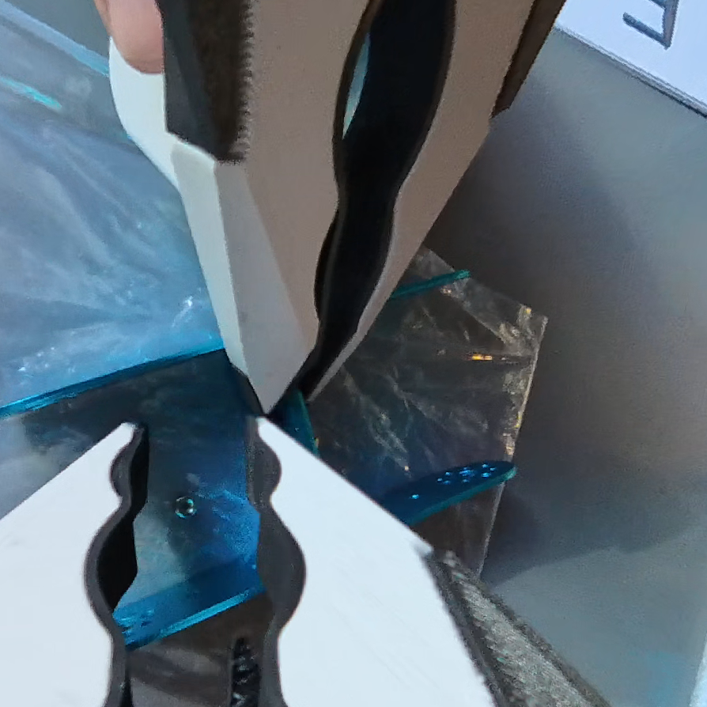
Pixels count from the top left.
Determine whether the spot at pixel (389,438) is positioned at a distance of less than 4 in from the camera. No.
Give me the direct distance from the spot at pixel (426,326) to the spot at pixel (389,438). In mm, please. My estimate is 35 mm.
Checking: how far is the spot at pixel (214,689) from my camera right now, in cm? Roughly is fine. Close to 15 cm.
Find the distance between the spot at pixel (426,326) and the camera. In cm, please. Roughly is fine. Close to 20 cm.
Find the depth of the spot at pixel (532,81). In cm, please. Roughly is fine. Looks like 24 cm.
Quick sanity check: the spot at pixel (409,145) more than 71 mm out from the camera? Yes.
